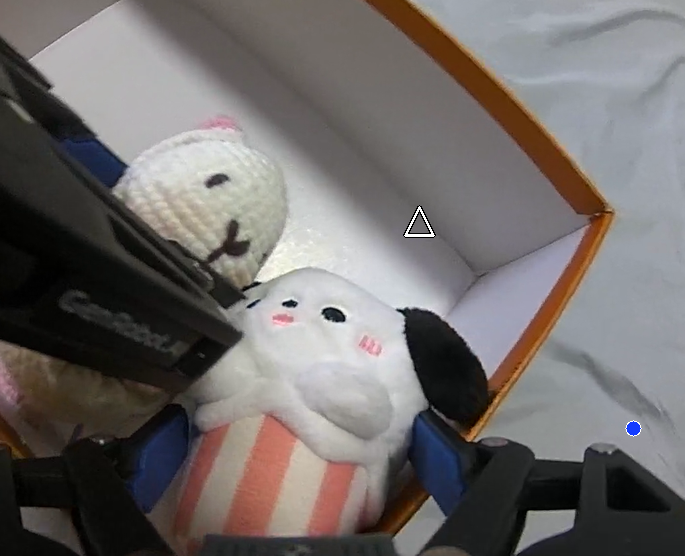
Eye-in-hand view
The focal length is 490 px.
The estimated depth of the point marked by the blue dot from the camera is 28 centimetres.
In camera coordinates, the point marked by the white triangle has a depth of 28 centimetres.
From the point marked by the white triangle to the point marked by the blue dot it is 20 centimetres.
